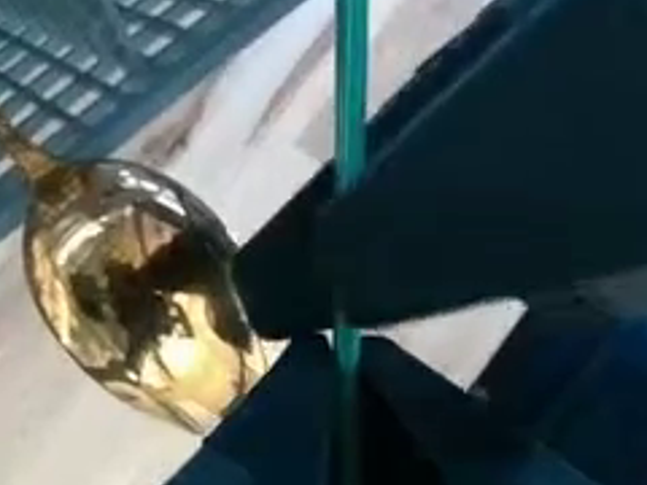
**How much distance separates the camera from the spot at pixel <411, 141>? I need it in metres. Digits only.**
0.092

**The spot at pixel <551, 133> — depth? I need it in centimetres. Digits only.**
8.9

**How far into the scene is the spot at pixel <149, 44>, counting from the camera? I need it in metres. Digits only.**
0.207

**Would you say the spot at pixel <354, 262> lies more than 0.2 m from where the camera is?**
No

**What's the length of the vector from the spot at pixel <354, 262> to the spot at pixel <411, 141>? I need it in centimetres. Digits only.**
1.4

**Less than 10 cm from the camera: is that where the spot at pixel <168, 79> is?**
No

